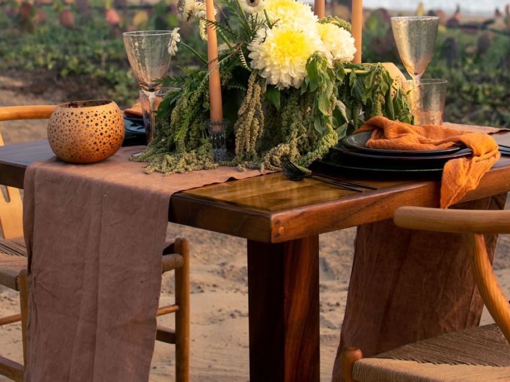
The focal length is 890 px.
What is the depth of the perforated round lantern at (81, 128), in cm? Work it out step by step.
Opposite edges: (47, 132), (124, 132)
Real size ≈ 16.8 cm
Size in the image = 124 - 47 = 77 px
Depth = focal length × real size / size in the image = 890 × 16.8 / 77 = 194.2 cm
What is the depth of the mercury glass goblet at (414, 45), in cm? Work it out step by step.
Opposite edges: (415, 16), (415, 83)
Real size ≈ 16.0 cm
Size in the image = 83 - 16 = 67 px
Depth = focal length × real size / size in the image = 890 × 16.0 / 67 = 212.5 cm
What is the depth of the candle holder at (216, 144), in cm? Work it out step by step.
Opposite edges: (217, 121), (218, 162)
Real size ≈ 9.1 cm
Size in the image = √((218 - 217)² + (162 - 121)²) = 41 px
Depth = focal length × real size / size in the image = 890 × 9.1 / 41 = 197.5 cm
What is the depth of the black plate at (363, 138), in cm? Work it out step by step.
Opposite edges: (341, 140), (470, 152)
Real size ≈ 26.2 cm
Size in the image = √((470 - 341)² + (152 - 140)²) = 130 px
Depth = focal length × real size / size in the image = 890 × 26.2 / 130 = 179.4 cm
